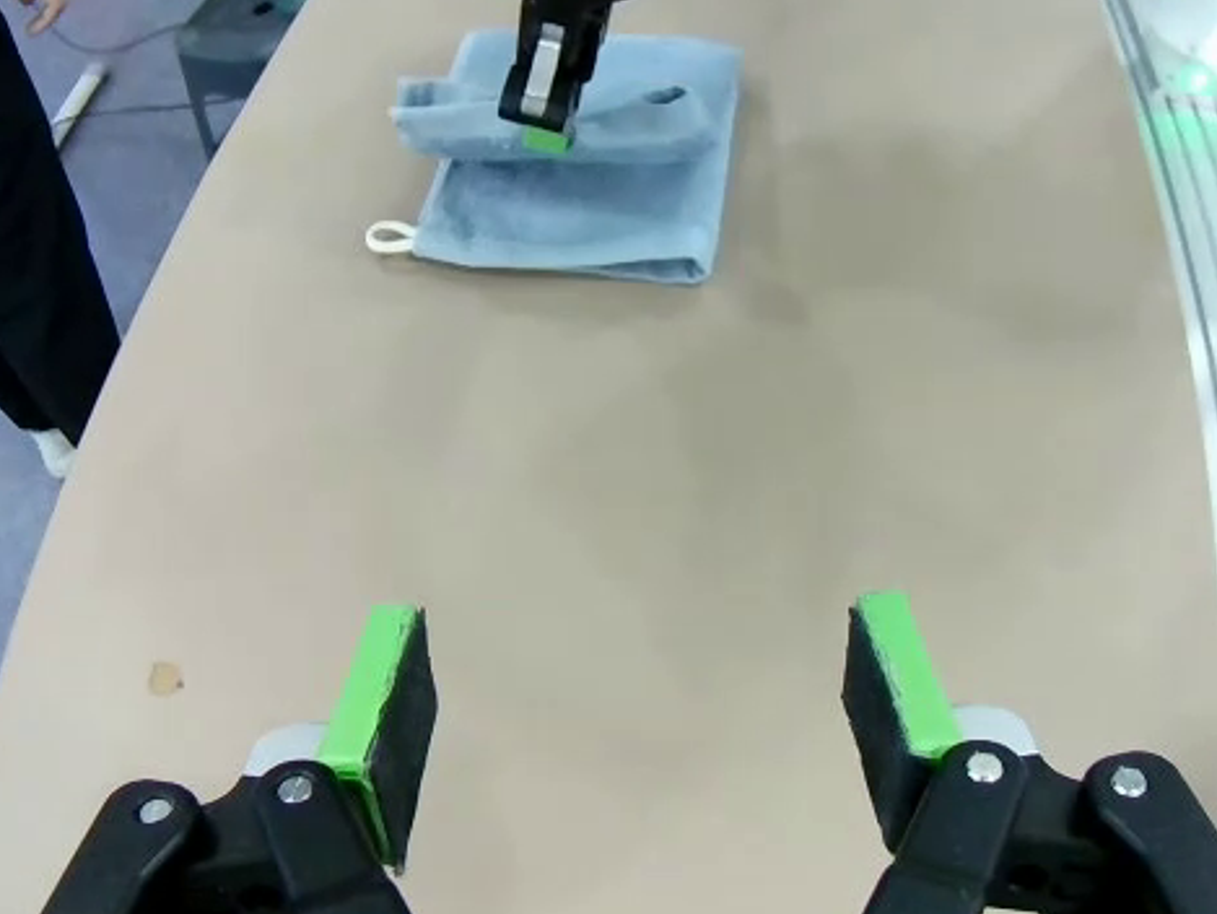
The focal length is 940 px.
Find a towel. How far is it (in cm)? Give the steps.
Location: (626, 209)
Edges: (403, 138), (727, 165)
Apparent span = √((727 - 403)² + (165 - 138)²) = 325 px
True span ≈ 18.2 cm
Depth = focal length · true span / apparent span = 940 · 18.2 / 325 = 52.6 cm
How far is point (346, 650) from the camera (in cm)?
39.7
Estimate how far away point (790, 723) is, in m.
0.38
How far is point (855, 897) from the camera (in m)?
0.34
